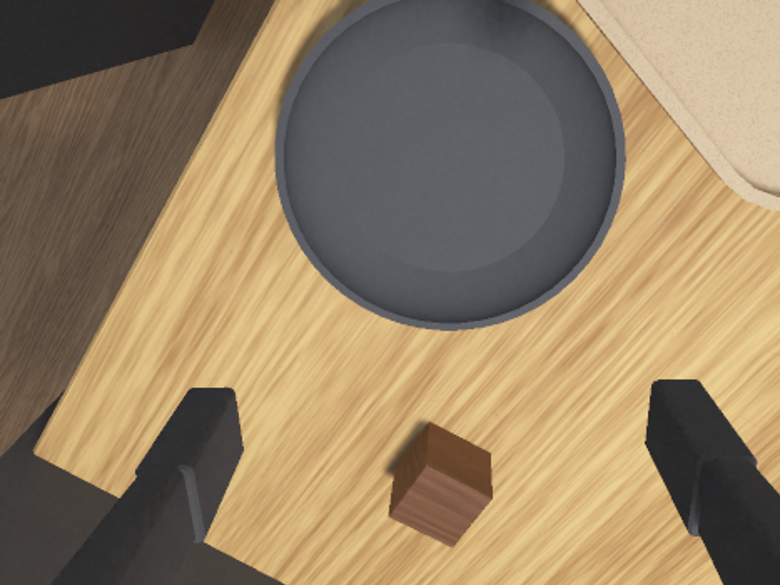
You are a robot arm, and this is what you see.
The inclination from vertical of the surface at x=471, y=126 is 90 degrees.
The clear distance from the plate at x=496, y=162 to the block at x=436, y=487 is 0.062 m.
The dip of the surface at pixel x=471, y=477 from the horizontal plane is 89 degrees.
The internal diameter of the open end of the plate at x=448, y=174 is 0.137 m.
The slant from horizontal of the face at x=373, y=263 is 27 degrees.
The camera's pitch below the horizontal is 65 degrees.
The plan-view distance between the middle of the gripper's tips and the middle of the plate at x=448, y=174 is 0.006 m.
